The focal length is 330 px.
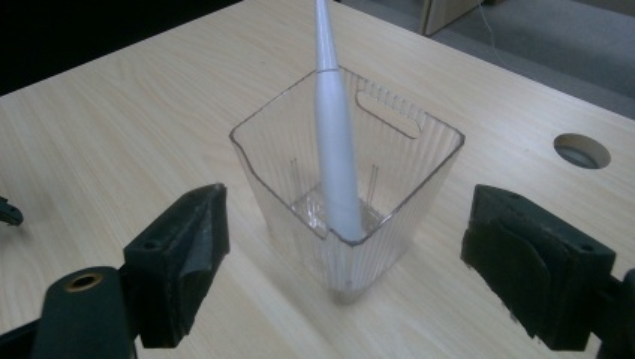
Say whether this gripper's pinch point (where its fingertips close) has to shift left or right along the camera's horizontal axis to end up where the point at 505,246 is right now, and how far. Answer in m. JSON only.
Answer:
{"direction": "right", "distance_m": 0.038}

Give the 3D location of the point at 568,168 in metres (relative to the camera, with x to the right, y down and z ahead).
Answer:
(0.239, -0.010, 0.307)

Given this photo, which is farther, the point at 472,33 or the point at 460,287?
the point at 472,33

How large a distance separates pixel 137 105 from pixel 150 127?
0.05 metres

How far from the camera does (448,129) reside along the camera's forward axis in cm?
18.1

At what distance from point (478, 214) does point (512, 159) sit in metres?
0.27

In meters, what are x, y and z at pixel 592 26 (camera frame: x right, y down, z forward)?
(1.411, -0.786, 1.659)

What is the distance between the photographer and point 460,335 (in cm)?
22.1

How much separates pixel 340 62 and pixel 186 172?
250 mm

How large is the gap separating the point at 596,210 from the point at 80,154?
501 millimetres

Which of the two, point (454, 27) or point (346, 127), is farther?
point (454, 27)

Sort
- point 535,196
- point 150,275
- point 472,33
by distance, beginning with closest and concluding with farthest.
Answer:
point 150,275
point 535,196
point 472,33

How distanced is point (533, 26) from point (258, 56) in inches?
72.14

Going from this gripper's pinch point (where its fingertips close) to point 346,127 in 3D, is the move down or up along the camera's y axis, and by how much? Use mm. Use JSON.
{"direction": "up", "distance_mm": 40}

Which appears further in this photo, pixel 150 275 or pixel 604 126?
pixel 604 126

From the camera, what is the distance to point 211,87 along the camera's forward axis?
41.2 cm

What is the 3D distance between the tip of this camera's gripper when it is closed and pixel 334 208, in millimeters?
105

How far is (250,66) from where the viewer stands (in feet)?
1.44

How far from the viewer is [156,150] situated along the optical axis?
344 mm

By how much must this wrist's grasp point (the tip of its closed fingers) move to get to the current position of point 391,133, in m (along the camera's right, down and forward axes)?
(0.041, -0.037, 0.107)

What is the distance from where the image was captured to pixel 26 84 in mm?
505

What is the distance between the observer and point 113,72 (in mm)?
443

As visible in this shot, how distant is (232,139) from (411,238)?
5.59 inches

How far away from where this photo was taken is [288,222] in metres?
0.20

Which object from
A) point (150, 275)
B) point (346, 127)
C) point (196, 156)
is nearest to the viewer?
point (150, 275)

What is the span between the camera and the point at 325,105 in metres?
0.21

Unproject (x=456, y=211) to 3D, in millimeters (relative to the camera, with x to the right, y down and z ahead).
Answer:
(121, 28, 282)
